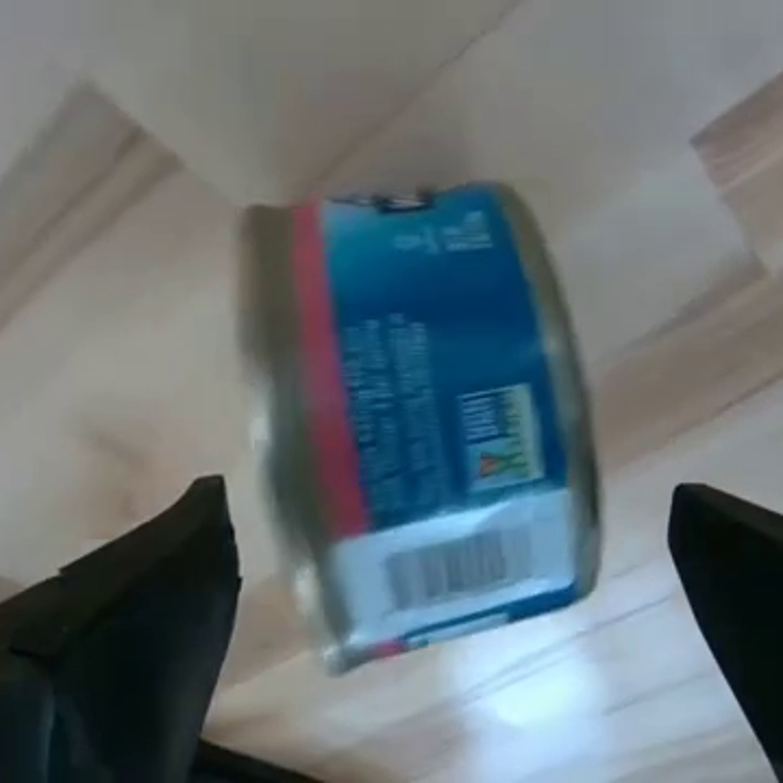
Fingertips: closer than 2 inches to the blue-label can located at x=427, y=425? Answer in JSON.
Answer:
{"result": true}
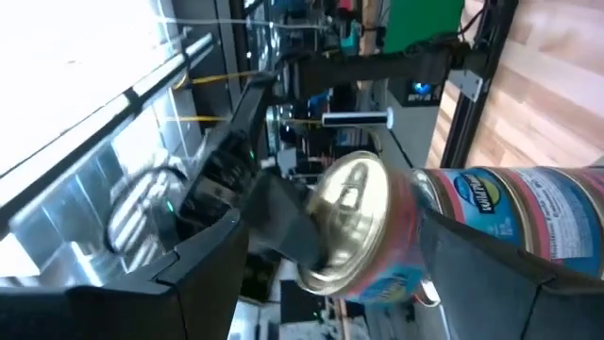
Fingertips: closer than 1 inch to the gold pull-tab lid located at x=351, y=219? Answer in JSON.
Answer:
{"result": false}
